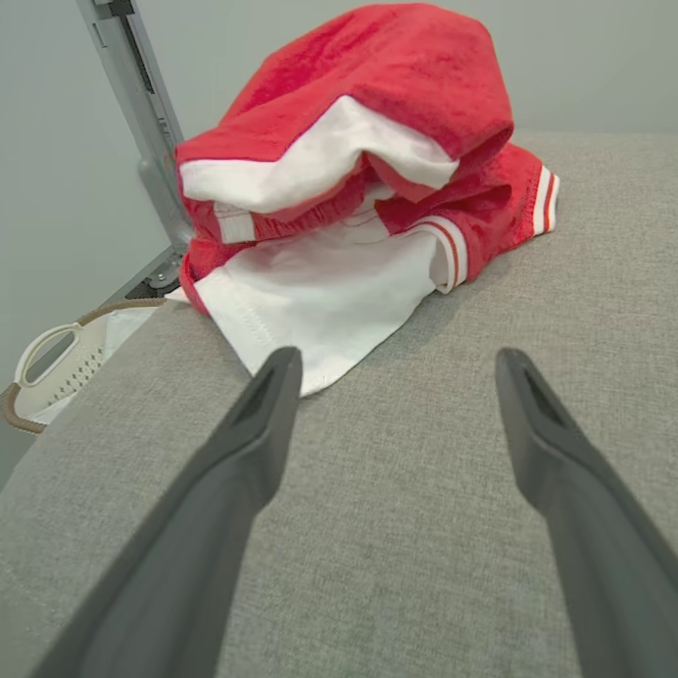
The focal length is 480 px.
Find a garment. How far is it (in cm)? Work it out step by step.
Location: (383, 226)
Edge pixels: (263, 63), (425, 295)
Size in pixels = sqrt((425 - 263)^2 + (295 - 63)^2) = 283 px
Physical size: about 15.3 cm
Depth = focal length * physical size / size in pixels = 480 * 15.3 / 283 = 26.0 cm
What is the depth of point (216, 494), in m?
0.070
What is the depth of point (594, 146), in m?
0.393
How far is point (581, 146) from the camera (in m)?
0.396
